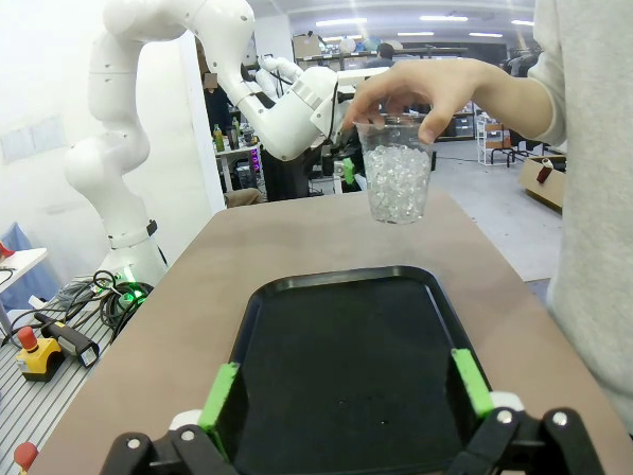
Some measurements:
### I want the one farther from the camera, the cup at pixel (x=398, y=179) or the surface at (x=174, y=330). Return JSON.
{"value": "surface at (x=174, y=330)"}

